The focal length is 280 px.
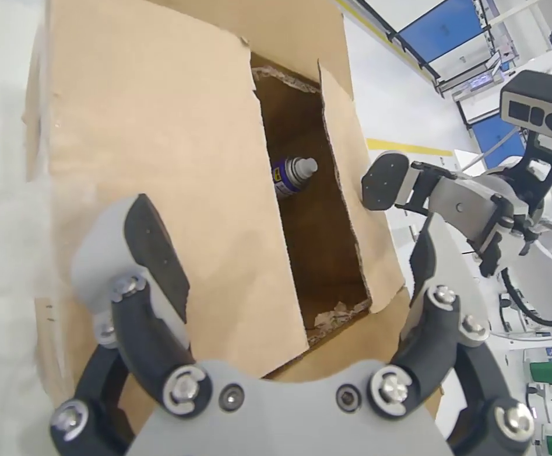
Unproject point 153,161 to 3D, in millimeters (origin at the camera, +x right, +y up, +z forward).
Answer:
(-65, 35, 147)

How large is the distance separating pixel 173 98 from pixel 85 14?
0.057 meters

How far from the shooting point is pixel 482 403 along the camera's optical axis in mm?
68

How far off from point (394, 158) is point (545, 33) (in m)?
6.482

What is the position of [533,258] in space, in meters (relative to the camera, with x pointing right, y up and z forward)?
(0.266, -0.034, 0.269)

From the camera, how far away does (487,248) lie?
0.213m

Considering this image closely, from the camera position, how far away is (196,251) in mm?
159

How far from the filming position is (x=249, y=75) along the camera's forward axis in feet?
0.678

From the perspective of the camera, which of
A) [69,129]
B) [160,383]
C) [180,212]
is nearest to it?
[160,383]

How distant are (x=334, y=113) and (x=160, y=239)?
23.7 centimetres

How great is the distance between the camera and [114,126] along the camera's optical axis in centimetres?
13.4

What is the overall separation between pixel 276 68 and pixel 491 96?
6.043 m

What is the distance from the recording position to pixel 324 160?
32.7 cm

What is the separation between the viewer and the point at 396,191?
25.8 cm

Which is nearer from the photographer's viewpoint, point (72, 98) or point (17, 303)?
point (72, 98)

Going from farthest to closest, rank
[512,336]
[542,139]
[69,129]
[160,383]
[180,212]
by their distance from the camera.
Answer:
[512,336] → [542,139] → [180,212] → [69,129] → [160,383]

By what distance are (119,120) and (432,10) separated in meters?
3.986

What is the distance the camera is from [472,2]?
8.823ft

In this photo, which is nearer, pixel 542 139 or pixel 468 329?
pixel 468 329

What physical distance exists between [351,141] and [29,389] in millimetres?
363

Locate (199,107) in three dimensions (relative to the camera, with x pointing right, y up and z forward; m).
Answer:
(-0.049, 0.076, 0.171)

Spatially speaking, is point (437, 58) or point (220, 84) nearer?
point (220, 84)

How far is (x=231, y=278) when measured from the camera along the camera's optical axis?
0.570 feet
